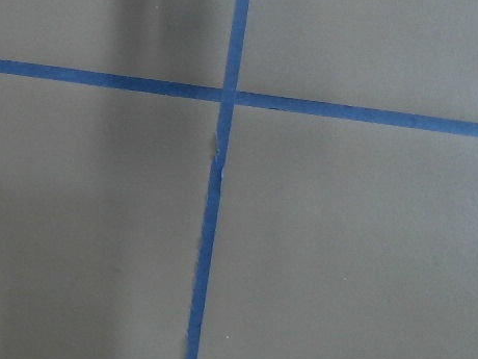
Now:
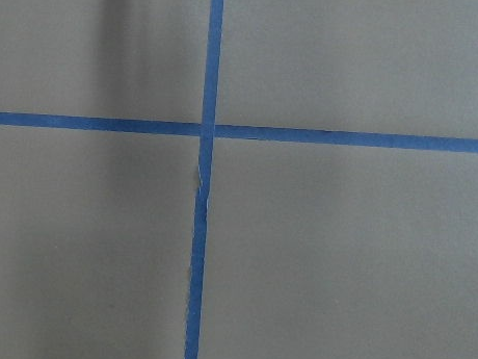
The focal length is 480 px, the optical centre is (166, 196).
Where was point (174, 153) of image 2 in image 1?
[191, 118]
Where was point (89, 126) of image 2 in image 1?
[105, 83]
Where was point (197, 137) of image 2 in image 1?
[218, 103]
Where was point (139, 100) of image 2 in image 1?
[159, 59]
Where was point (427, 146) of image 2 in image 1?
[448, 129]
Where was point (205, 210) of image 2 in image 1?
[219, 179]
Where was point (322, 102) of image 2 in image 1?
[348, 76]
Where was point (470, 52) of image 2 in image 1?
out of view
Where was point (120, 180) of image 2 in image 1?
[133, 142]
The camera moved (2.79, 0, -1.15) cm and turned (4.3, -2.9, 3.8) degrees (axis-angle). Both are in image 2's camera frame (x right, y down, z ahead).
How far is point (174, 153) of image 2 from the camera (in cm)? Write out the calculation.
Match in image 1: (191, 118)
Lens distortion: small
Corrected for the turn = (191, 118) rotated by (-4.3, 2.9, -3.8) degrees = (211, 152)
Shift in x = 211 - 174 = 37 px
Pixels from centre = 211 - 166 = 45 px
Depth = (focal length · move right - pixels from centre · move ahead) / shift = (480 · 2.79 - 45 · (-1.15)) / 37 = (1339.2 - (-51.75)) / 37 = 1390.95 / 37 = 37.6 cm
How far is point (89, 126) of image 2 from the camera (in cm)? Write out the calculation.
Match in image 1: (105, 83)
Lens distortion: small
Corrected for the turn = (105, 83) rotated by (-4.3, 2.9, -3.8) degrees = (124, 124)
Shift in x = 124 - 89 = 35 px
Pixels from centre = 124 - 166 = -42 px
Depth = (focal length · move right - pixels from centre · move ahead) / shift = (480 · 2.79 - (-42) · (-1.15)) / 35 = (1339.2 - 48.3) / 35 = 1290.9 / 35 = 36.9 cm
